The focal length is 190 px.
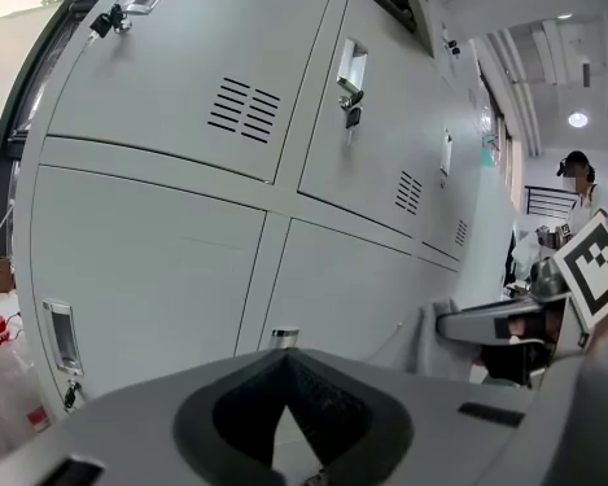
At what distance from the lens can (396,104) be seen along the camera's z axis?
11.23 inches

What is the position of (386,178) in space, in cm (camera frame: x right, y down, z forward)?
(13.2, -10.3, 29.5)

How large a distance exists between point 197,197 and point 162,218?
4.1 centimetres

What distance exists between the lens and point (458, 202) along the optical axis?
0.441 metres

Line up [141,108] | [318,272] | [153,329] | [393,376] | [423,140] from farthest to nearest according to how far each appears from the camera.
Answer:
1. [423,140]
2. [318,272]
3. [153,329]
4. [141,108]
5. [393,376]

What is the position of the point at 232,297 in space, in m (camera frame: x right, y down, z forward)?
(-0.082, 0.063, 0.209)

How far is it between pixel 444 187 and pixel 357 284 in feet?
1.032

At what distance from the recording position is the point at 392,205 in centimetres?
31.1

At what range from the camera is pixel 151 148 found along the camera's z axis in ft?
0.481

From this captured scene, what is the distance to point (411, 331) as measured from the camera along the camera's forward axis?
0.198m

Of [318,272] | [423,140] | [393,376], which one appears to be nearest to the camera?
[393,376]

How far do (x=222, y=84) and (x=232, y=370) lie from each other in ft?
0.823

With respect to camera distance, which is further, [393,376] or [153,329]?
[153,329]

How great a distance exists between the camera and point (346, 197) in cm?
26.3

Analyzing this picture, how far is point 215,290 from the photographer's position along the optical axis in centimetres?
19.9

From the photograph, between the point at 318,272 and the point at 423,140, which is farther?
the point at 423,140

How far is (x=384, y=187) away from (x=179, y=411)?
334mm

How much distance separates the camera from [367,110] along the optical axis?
259 millimetres

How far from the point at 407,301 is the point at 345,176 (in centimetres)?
29.8

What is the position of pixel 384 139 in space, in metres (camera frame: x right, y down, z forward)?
(0.127, -0.163, 0.282)

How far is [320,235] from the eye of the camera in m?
0.253

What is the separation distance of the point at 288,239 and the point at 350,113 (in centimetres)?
17.3
